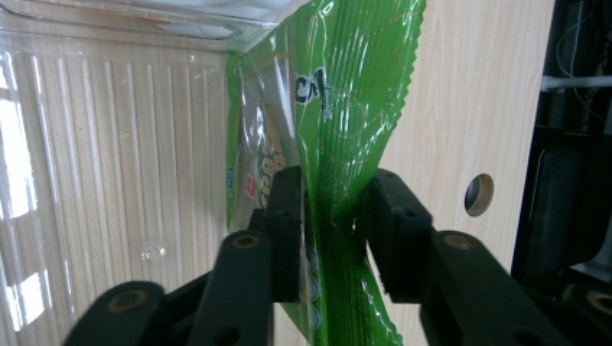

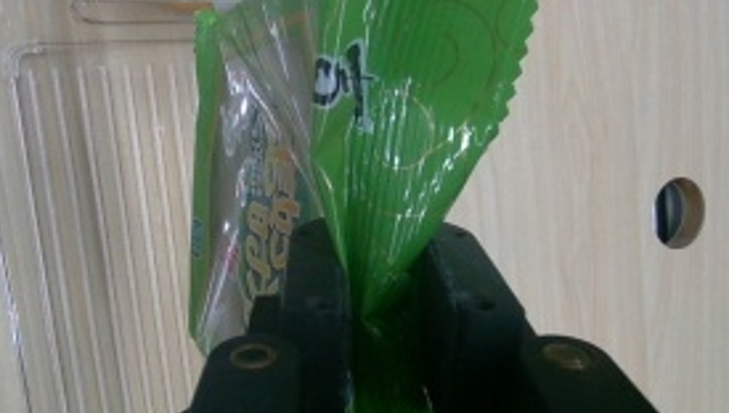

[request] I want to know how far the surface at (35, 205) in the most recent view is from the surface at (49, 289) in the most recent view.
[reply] 4.0 centimetres
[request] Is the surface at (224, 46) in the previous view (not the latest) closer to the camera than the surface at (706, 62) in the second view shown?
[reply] Yes
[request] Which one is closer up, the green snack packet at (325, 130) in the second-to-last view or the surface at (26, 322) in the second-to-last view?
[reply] The green snack packet at (325, 130) in the second-to-last view
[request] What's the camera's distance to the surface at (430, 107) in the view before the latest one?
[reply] 28.3 centimetres
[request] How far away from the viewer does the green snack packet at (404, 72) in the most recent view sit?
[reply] 8.2 centimetres
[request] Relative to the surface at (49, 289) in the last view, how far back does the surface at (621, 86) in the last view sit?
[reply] 12.6 centimetres
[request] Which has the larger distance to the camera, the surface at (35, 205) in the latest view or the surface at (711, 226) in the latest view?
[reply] The surface at (711, 226) in the latest view
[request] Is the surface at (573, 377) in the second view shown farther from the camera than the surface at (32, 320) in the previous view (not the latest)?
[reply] No
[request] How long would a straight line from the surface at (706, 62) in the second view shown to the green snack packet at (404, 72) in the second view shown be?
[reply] 40.9 centimetres
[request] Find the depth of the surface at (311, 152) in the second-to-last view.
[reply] 9.0 centimetres
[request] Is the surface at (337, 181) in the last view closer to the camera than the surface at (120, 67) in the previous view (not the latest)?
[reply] Yes
